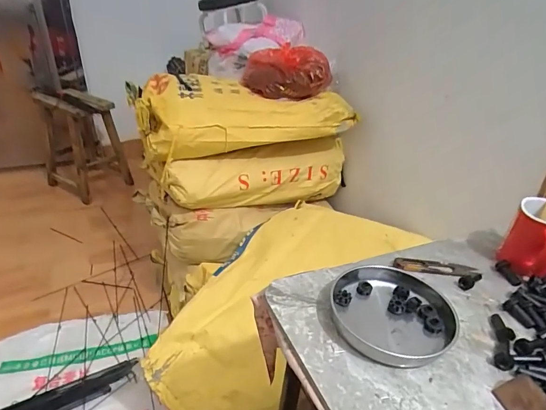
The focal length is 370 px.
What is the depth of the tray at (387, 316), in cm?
44.7
